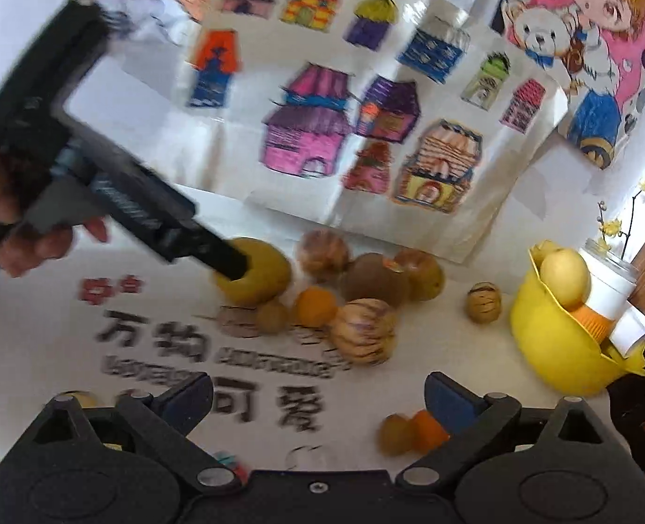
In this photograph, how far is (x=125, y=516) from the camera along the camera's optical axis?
0.037 meters

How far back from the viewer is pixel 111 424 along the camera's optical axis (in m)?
0.069

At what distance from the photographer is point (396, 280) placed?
31.9 centimetres

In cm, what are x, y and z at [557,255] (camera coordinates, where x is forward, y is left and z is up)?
(29.4, -23.4, 1.1)

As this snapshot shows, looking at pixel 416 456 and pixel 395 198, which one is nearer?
pixel 416 456

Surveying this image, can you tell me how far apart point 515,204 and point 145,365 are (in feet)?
1.384

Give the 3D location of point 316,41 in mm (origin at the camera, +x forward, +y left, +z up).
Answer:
(260, 5, 192)

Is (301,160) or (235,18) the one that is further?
(301,160)

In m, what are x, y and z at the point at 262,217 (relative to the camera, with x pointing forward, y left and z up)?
(0.368, 0.063, 0.047)

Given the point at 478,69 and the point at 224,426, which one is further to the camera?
the point at 478,69

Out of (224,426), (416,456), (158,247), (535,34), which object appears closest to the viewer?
(158,247)

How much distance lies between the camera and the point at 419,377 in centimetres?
29.0

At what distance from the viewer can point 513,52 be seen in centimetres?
26.0

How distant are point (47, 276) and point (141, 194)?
0.582 feet

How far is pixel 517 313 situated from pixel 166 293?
0.378 m

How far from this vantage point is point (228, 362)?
242 millimetres

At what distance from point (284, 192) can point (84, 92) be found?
242 millimetres

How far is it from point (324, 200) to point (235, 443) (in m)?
0.243

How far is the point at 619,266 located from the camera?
10.83 inches

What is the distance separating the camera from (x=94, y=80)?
0.852 ft

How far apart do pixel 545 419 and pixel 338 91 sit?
29.8 centimetres

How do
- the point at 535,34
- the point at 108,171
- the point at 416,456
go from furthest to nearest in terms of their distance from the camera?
the point at 535,34 > the point at 416,456 > the point at 108,171

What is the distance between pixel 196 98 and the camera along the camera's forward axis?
288 mm
